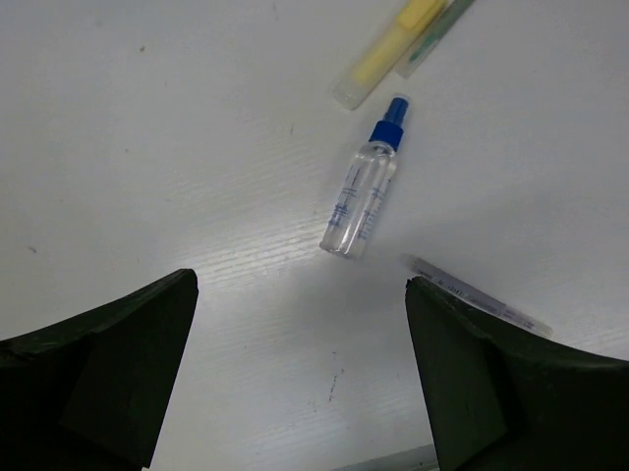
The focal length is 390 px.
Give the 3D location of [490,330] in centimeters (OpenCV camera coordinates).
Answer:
(4.1, 2.1, 9.0)

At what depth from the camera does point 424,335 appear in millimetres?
126

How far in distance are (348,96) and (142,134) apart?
0.175 m

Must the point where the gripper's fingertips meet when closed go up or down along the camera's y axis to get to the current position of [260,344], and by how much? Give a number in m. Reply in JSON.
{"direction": "down", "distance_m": 0.068}

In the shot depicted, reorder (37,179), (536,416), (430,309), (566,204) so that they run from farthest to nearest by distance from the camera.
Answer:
(37,179) > (566,204) > (430,309) > (536,416)

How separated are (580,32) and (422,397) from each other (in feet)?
1.030

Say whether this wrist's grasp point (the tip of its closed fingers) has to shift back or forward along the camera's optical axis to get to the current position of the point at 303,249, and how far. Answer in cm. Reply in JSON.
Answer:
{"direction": "forward", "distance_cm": 16.0}

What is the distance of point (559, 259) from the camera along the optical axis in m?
0.296

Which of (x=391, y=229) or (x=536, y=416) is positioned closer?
(x=536, y=416)

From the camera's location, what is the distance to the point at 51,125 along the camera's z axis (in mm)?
328

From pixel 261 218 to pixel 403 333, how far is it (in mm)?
144

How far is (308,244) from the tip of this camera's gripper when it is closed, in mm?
160

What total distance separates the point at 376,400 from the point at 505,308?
123 millimetres

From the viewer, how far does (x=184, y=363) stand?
1.023 ft

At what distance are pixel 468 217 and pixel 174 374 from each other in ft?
0.815

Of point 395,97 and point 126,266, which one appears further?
point 126,266

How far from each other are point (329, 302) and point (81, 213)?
0.222 m

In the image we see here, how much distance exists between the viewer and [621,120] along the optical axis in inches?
11.71

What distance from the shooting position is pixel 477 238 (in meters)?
0.301

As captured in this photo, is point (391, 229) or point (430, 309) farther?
point (391, 229)

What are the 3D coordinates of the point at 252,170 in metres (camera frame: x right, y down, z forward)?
(-0.051, -0.056, 0.315)

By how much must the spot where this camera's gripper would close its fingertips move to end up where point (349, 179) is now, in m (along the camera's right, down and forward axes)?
(0.032, -0.062, 0.140)

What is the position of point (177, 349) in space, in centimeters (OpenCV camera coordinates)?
(-4.7, 3.8, 13.3)

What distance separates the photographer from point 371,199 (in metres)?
0.285

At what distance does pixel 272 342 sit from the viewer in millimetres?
308

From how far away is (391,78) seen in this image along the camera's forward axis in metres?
0.310

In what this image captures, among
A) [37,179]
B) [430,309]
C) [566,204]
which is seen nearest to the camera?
[430,309]
